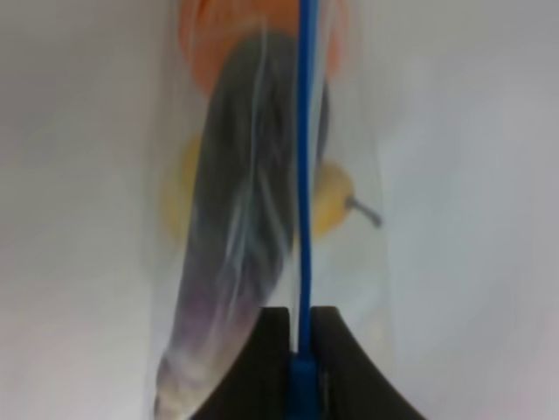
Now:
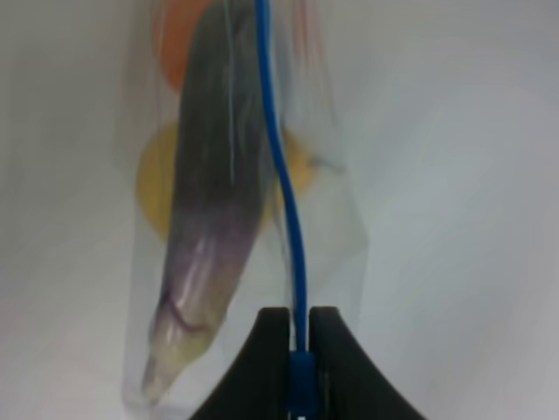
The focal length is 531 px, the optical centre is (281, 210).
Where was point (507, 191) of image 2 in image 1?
[547, 228]
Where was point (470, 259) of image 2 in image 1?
[494, 301]
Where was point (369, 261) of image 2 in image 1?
[383, 296]
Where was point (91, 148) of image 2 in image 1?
[61, 133]
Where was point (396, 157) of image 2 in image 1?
[431, 179]
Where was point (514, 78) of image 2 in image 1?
out of view
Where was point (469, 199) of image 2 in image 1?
[505, 234]
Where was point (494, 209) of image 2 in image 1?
[530, 248]
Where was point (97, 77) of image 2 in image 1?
[76, 43]
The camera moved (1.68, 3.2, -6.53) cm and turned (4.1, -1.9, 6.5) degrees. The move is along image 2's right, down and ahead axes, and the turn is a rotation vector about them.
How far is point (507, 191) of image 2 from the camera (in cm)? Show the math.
Same point in image 1: (547, 228)
Lens distortion: small
With the camera's turn undone = (547, 228) rotated by (-4.1, 1.9, -6.5) degrees = (573, 235)
Disparity in x = 573 - 507 = 66 px
Pixels from centre = 573 - 281 = 292 px
Depth = (focal length × move right - pixels from centre × move ahead) / disparity = (531 × 1.68 - 292 × (-6.53)) / 66 = (892.08 - (-1906.76)) / 66 = 2798.84 / 66 = 42.4 cm
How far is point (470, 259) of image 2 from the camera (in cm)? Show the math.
Same point in image 1: (494, 301)
Lens distortion: small
With the camera's turn undone = (494, 301) rotated by (-4.1, 1.9, -6.5) degrees = (529, 316)
Disparity in x = 529 - 470 = 59 px
Pixels from centre = 529 - 281 = 248 px
Depth = (focal length × move right - pixels from centre × move ahead) / disparity = (531 × 1.68 - 248 × (-6.53)) / 59 = (892.08 - (-1619.44)) / 59 = 2511.52 / 59 = 42.6 cm
